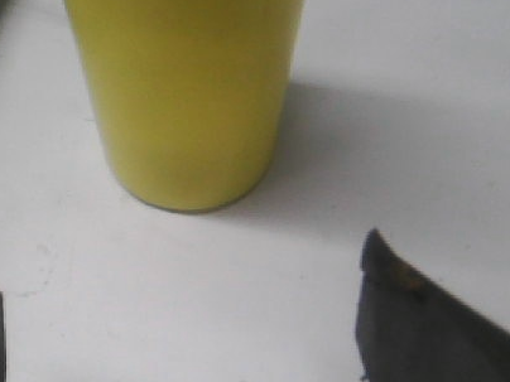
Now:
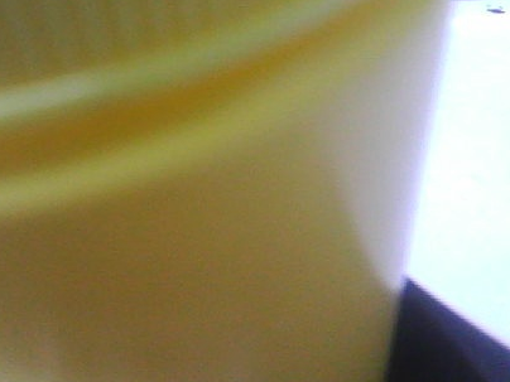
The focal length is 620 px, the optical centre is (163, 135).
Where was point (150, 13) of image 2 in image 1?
out of view
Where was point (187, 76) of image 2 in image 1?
out of view
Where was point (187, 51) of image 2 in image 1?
out of view
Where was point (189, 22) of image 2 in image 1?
out of view
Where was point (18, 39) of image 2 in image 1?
out of view
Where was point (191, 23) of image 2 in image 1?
out of view
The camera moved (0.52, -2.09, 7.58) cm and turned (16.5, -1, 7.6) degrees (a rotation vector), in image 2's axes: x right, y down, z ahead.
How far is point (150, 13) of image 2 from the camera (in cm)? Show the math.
In image 1: out of view, so can't triangulate
Estimated depth ≈ 12.8 cm
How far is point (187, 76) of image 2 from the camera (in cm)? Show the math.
In image 1: out of view, so can't triangulate
Estimated depth ≈ 13.4 cm
